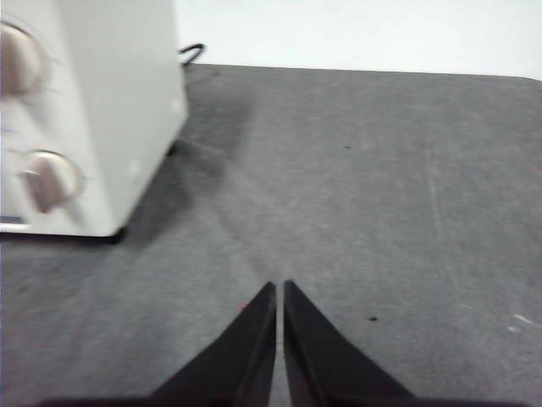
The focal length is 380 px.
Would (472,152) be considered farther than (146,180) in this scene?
Yes

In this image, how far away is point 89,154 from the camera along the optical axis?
0.234 metres

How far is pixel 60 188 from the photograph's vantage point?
0.244 meters

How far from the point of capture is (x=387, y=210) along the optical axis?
1.149 feet

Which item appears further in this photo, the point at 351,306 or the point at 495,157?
the point at 495,157

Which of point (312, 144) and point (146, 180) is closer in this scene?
point (146, 180)

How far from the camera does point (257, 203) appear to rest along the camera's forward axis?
354 mm

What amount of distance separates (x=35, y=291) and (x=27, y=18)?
0.175 metres

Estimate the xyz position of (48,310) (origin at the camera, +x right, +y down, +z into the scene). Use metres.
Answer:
(-0.150, 0.071, 0.252)

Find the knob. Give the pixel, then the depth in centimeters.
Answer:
(48, 180), 23.3 centimeters

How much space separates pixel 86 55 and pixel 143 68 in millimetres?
85

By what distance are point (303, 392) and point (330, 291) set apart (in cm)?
19.0

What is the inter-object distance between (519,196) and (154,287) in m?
0.347

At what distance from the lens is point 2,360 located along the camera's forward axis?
0.728 feet

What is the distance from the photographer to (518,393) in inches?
8.50

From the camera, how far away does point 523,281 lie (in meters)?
0.284

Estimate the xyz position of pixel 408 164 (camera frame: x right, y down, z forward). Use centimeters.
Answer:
(14.3, -4.2, 42.0)

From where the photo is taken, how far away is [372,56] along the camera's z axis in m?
0.659
